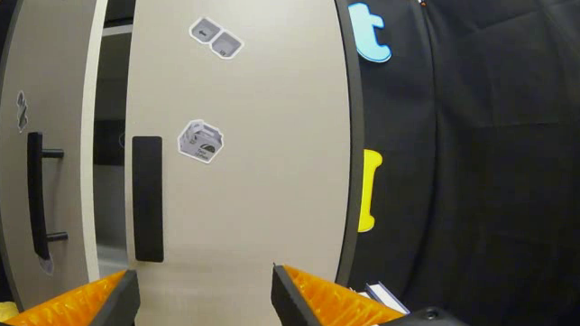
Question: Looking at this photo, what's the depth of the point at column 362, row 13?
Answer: It's 91.4 centimeters away.

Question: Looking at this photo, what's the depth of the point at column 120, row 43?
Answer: It's 35.7 centimeters away.

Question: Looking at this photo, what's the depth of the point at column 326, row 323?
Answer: It's 9.6 centimeters away.

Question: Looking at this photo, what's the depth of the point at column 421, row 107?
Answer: It's 96.9 centimeters away.

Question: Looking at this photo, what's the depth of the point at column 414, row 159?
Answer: It's 97.9 centimeters away.

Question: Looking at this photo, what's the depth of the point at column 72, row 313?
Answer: It's 7.6 centimeters away.

